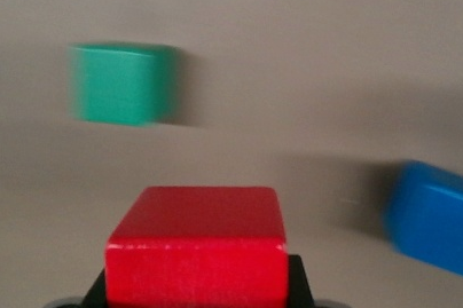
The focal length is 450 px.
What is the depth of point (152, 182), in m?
0.34
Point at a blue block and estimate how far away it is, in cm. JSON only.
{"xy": [446, 221], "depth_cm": 26.2}
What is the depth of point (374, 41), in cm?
29.4
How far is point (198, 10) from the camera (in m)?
0.31
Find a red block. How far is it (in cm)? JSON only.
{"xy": [196, 253], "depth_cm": 12.3}
